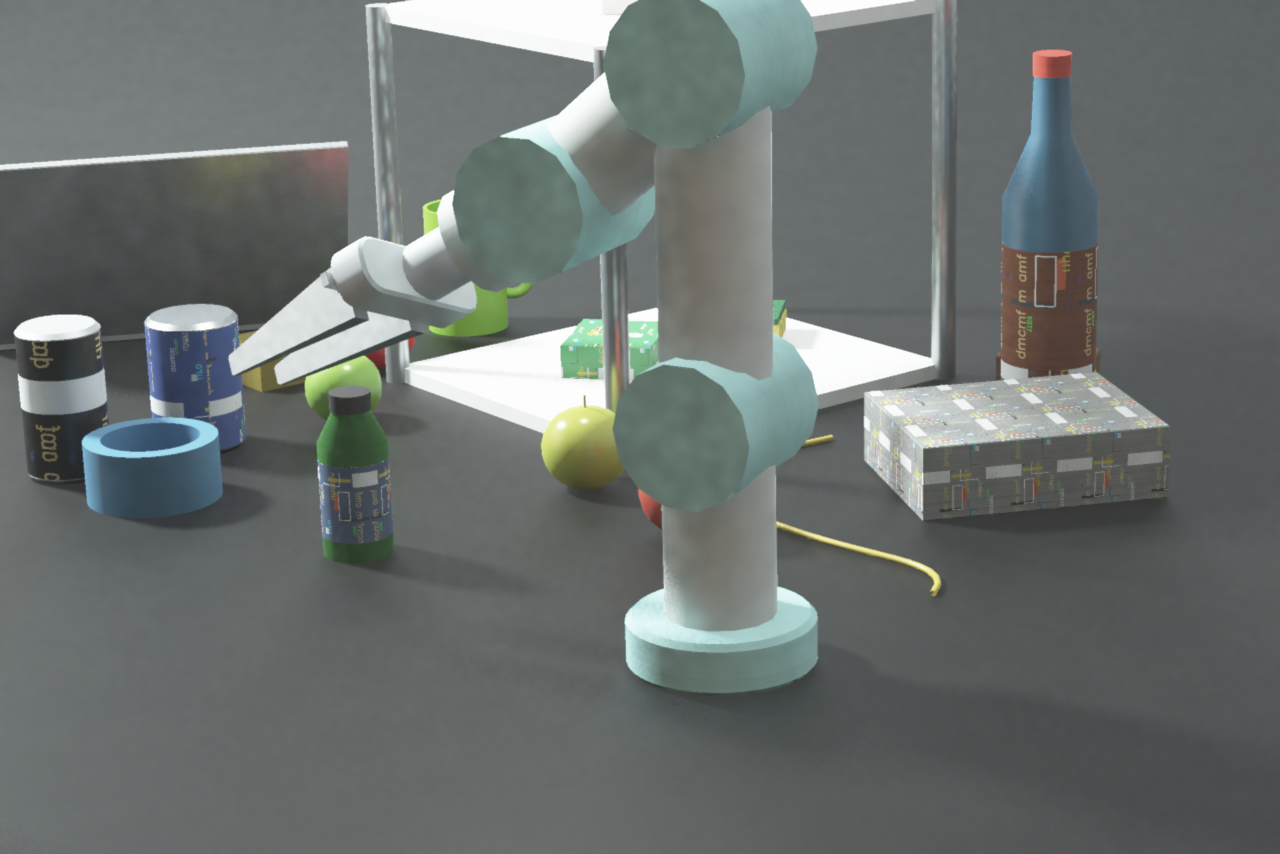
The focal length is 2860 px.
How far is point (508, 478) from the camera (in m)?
2.223
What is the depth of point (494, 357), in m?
2.513
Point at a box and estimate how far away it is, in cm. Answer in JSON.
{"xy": [1015, 445], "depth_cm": 209.4}
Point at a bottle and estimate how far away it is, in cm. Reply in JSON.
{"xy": [1049, 240], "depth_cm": 224.4}
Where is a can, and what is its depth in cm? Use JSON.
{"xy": [196, 368], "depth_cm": 227.3}
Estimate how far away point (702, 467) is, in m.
1.748
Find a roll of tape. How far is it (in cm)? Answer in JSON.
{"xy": [152, 467], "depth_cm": 214.4}
